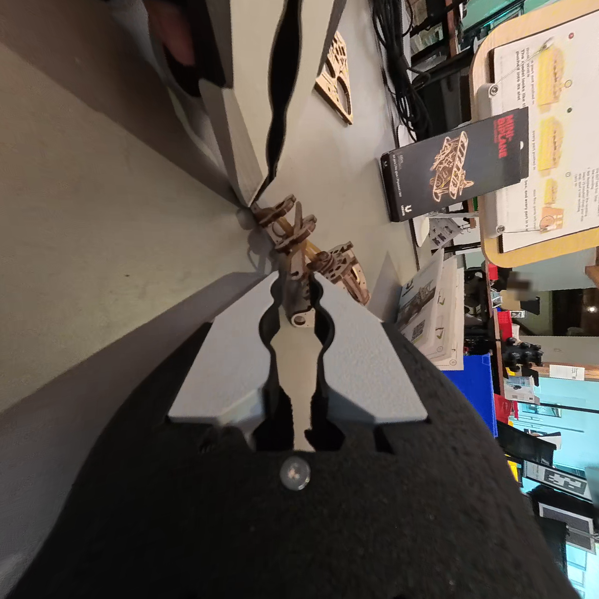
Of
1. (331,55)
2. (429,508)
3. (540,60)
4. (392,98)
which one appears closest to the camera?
(429,508)

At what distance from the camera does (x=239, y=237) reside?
144 millimetres

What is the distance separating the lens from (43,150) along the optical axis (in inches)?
3.21

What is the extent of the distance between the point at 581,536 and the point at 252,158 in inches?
131.90

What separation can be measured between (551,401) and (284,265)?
7067 mm

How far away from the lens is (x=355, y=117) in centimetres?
29.7

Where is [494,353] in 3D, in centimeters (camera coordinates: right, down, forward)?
(183.9, 51.3, 236.9)

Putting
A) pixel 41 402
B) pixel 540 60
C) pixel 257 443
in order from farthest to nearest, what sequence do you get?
pixel 540 60 → pixel 257 443 → pixel 41 402

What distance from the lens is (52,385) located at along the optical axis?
0.079 metres

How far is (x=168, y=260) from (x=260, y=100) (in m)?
0.075

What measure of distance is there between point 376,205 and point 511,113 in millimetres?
213

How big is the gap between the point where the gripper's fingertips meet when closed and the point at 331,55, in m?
0.246

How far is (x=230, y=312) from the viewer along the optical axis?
0.101m

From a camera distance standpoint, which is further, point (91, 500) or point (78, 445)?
point (78, 445)

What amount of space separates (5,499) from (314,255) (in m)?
0.156

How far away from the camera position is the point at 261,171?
12.2 cm

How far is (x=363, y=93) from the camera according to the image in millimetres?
326

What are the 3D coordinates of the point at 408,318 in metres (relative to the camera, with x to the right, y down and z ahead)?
(0.137, 0.023, 0.318)

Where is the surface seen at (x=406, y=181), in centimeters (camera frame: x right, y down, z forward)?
(14.7, -16.3, 34.6)

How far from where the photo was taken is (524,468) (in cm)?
144.6

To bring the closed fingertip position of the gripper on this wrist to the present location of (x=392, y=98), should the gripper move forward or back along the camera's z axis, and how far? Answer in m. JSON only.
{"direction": "forward", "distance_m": 0.288}

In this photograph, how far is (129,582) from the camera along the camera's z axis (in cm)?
3.8

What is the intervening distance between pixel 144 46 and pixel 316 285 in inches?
5.08

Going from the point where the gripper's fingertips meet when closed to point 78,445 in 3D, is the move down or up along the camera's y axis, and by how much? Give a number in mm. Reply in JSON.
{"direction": "down", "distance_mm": 64}

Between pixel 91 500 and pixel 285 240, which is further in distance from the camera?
pixel 285 240

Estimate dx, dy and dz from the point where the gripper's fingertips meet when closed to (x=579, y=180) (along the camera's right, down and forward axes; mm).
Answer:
(433, -168, 235)
